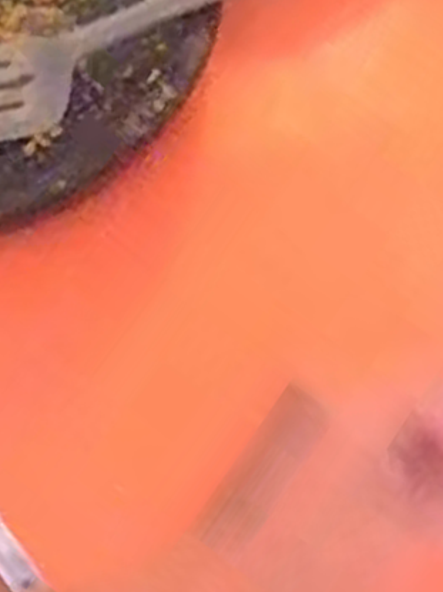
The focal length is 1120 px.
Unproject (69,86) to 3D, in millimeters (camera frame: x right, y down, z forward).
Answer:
(-93, -128, 686)

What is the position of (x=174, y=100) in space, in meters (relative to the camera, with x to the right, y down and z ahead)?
(-0.028, -0.118, 0.675)

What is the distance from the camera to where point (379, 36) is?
782 millimetres

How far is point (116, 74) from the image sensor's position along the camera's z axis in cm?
68.3

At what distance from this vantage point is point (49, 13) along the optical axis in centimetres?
72.6

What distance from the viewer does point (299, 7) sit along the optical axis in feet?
2.47

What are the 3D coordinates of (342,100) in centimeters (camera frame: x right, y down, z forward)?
(8.4, -13.6, 77.3)

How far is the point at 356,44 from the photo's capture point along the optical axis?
777 mm

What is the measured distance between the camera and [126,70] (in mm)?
683

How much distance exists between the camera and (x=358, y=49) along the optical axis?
77.7 centimetres

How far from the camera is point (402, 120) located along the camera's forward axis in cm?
80.0

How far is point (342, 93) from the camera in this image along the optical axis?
77.5 centimetres
